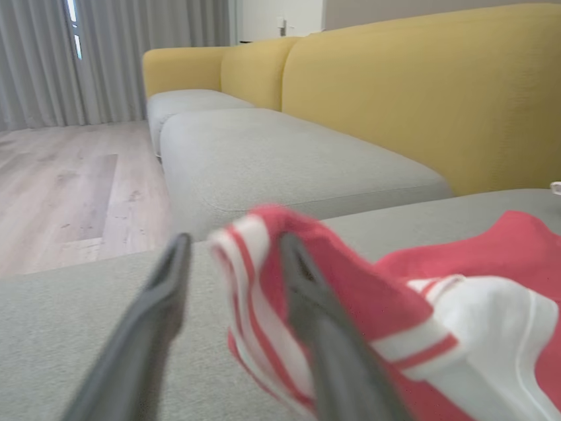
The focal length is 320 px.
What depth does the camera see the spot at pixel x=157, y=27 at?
301.6 centimeters

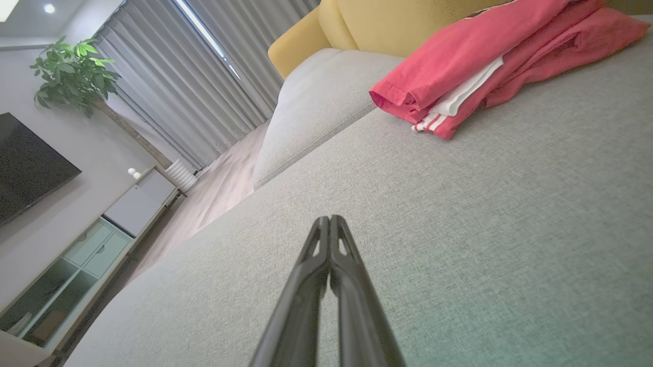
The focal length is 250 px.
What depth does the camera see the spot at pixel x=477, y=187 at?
18.3 centimeters

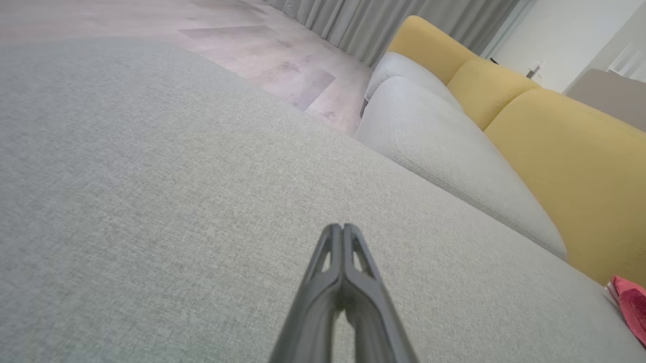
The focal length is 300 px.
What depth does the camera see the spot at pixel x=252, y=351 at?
14.7 centimeters

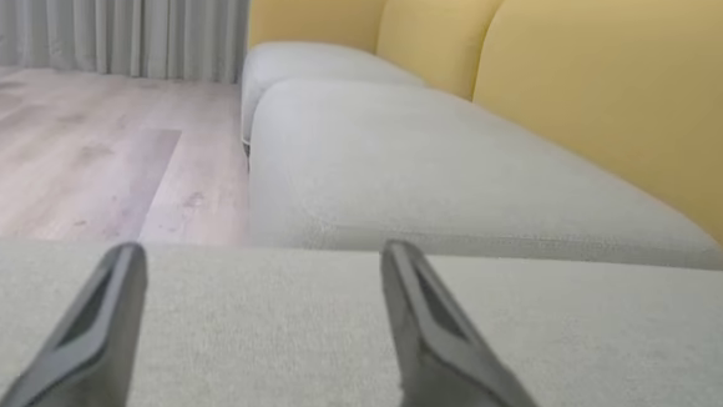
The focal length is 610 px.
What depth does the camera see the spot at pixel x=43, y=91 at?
283.3 centimeters

